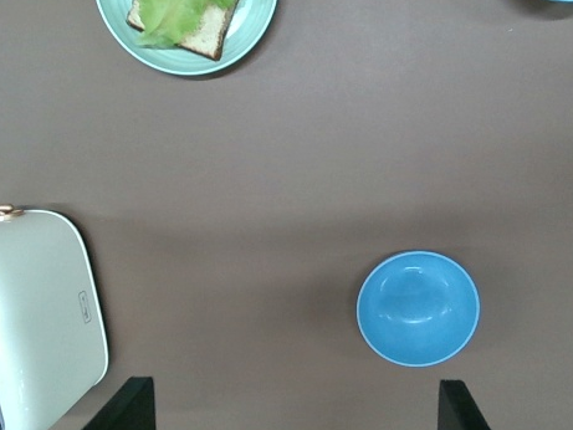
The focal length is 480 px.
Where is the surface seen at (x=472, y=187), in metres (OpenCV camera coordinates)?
(0.213, -0.032, 0.533)

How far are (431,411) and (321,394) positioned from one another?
141mm

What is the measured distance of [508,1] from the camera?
490 millimetres

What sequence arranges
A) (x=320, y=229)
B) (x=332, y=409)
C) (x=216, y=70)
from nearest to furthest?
(x=216, y=70) < (x=320, y=229) < (x=332, y=409)

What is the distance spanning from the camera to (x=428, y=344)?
0.546 m

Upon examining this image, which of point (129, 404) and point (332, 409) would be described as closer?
point (129, 404)

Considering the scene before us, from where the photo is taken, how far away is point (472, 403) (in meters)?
0.130

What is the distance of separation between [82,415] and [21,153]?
34.6cm

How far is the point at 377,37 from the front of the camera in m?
0.516

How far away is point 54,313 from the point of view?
0.521 metres

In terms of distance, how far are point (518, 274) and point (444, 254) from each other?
92 mm

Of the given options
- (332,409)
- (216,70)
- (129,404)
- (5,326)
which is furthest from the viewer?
(332,409)

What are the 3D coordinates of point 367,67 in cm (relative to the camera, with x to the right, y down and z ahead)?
(8.9, -16.3, 52.3)

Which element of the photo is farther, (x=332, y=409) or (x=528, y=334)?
(x=332, y=409)

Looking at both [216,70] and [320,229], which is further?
[320,229]

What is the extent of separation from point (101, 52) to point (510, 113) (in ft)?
1.522

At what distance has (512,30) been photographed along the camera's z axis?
0.494m

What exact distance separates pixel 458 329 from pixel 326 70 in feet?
1.074

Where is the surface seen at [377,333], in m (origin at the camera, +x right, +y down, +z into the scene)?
(0.105, 0.137, 0.550)

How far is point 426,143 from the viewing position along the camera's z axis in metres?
0.530

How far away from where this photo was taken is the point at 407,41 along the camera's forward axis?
0.512 meters

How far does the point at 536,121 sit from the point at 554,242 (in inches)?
5.63

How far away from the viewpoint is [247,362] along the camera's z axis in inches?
24.10
